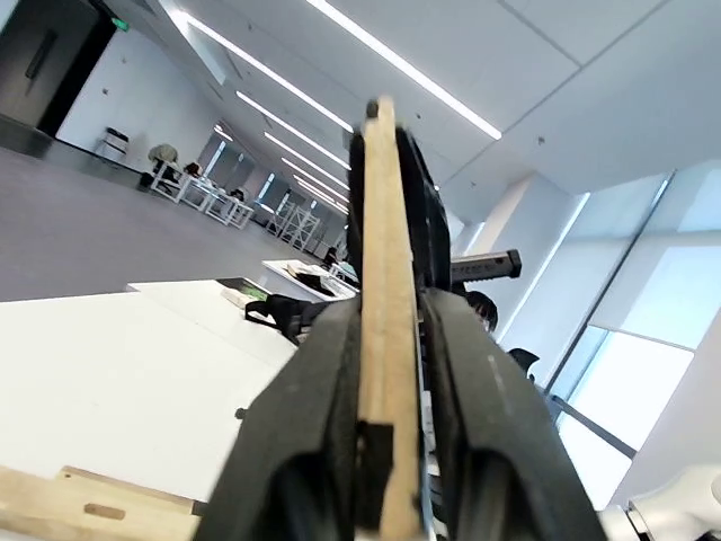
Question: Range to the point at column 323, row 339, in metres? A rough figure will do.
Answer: 0.07 metres, roughly.

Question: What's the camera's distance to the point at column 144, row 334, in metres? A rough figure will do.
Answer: 0.59 metres, roughly.

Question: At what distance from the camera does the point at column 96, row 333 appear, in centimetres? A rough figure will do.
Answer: Around 52 centimetres.

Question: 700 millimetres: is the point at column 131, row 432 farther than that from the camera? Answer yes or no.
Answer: No

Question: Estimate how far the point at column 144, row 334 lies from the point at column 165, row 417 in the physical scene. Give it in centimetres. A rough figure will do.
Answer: I'd say 21 centimetres.

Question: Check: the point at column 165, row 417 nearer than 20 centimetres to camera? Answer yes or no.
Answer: No

